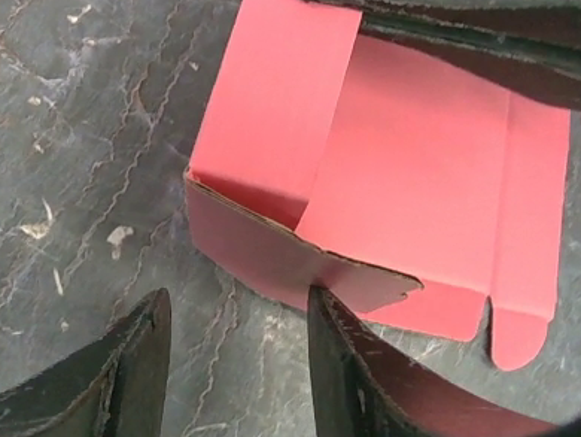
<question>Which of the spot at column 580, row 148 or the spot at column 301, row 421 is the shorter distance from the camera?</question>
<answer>The spot at column 301, row 421.</answer>
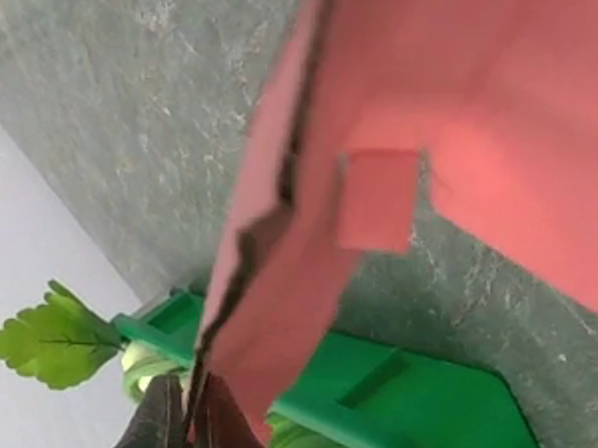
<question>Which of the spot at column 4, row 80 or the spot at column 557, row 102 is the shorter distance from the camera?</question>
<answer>The spot at column 557, row 102.</answer>
